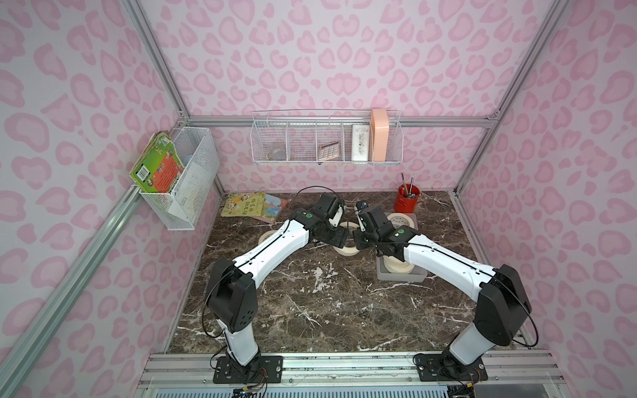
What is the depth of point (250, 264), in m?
0.49
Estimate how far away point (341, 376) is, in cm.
73.9
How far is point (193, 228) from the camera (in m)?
0.81
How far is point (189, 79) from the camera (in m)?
0.87
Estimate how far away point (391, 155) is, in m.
1.02
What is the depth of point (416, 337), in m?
0.81
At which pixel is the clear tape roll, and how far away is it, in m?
(273, 154), 0.950 m
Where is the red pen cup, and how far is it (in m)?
(406, 199), 1.059 m
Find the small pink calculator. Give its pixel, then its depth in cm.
(330, 151), 95.8 cm
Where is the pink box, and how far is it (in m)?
(380, 125), 0.828 m
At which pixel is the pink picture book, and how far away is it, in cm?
(274, 206), 115.9 cm
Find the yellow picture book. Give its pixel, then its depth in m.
(238, 204), 1.182 m
